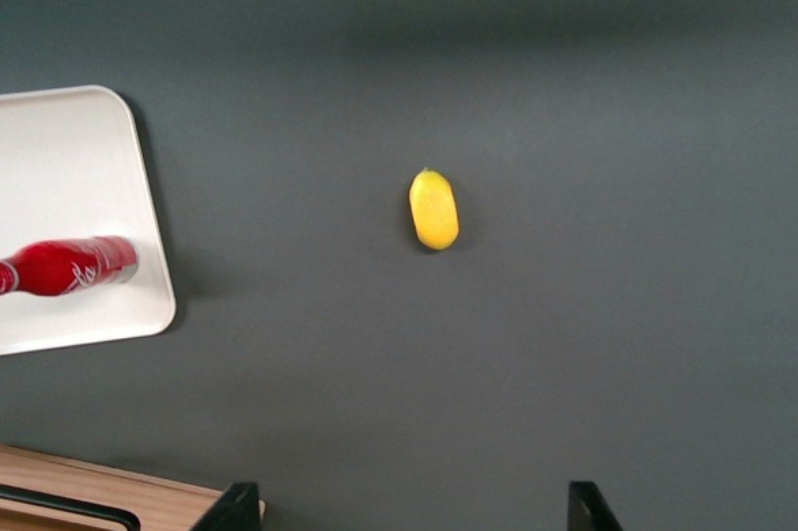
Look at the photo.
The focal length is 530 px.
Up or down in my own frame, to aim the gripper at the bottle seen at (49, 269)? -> up
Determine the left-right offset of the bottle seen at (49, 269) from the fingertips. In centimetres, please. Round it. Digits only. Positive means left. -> 31
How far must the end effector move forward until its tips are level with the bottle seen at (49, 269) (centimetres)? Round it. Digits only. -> 28
